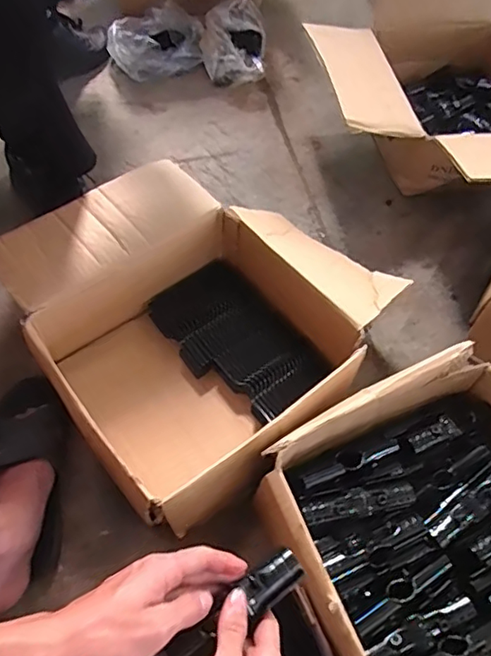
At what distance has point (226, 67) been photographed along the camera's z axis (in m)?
1.115

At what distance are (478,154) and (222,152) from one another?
450 mm

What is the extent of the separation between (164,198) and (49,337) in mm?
251

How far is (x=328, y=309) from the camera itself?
699mm

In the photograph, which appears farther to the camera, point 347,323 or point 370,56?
point 370,56

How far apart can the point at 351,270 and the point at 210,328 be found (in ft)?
0.718

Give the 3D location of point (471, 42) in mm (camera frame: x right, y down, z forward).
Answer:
(437, -551, 1043)

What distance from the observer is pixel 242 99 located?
3.635 ft

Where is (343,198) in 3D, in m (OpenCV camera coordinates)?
(0.176, -0.231, 0.974)

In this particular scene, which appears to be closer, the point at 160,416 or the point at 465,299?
the point at 160,416

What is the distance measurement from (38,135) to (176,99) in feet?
1.220

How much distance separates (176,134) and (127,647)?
875 millimetres

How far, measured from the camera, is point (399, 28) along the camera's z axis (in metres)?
1.055

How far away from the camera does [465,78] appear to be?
1.050m

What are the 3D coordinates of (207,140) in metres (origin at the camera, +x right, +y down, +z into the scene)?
(-0.072, -0.350, 1.025)

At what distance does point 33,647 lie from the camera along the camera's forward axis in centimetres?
35.3

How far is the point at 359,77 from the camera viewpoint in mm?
906

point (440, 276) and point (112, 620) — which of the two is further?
point (440, 276)

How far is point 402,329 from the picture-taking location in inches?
33.18

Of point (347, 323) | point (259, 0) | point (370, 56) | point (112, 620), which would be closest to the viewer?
point (112, 620)

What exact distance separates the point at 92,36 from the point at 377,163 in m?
0.619

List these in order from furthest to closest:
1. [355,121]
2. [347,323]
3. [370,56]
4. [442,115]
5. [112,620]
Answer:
[442,115] → [370,56] → [355,121] → [347,323] → [112,620]

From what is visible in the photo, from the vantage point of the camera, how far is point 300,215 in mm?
948
